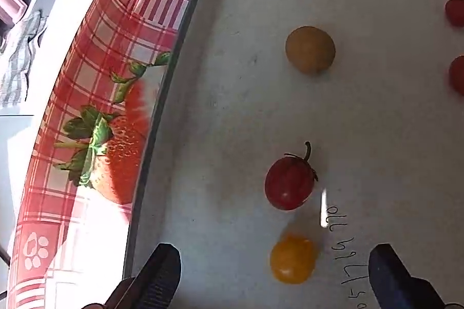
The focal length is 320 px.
Is the yellow tomato at <295, 253>'s width under 4 cm? (Y/N) Answer: Y
What is the true 3D distance from the red cherry tomato at <289, 179> to the white tray at <423, 169>? Round it. Answer: ~7 cm
Which one is closer up, the yellow tomato at <295, 253> or the white tray? Answer: That would be the yellow tomato.
